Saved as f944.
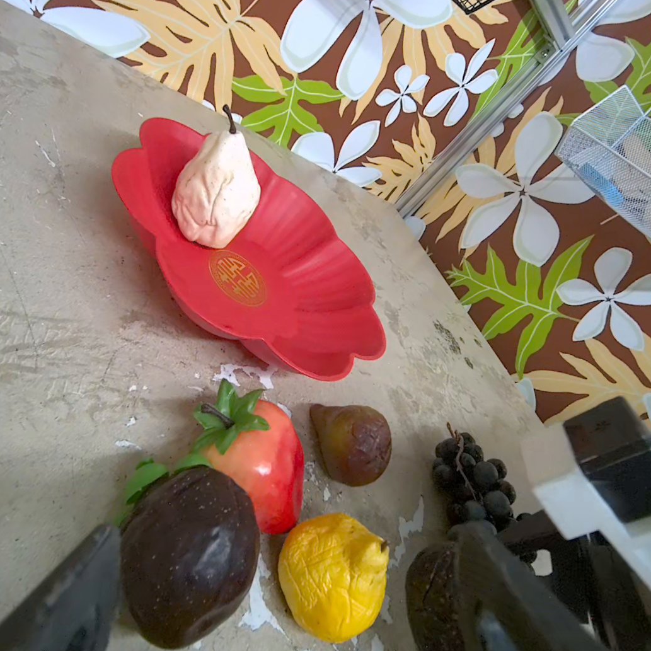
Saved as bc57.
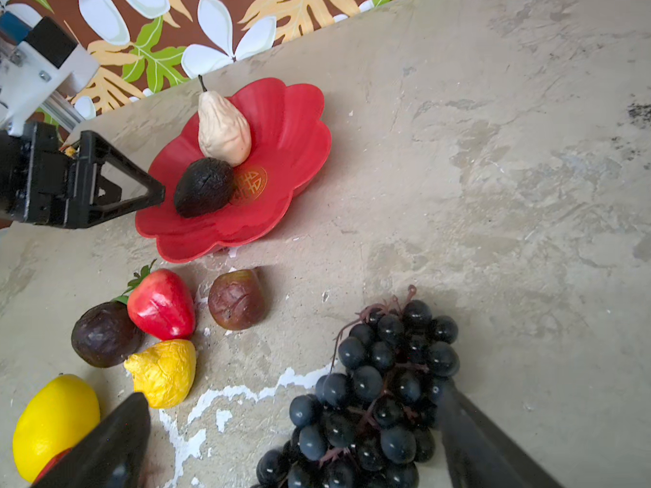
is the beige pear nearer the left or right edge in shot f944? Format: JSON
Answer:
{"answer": "left"}
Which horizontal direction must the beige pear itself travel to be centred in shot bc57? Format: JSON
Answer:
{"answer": "right"}
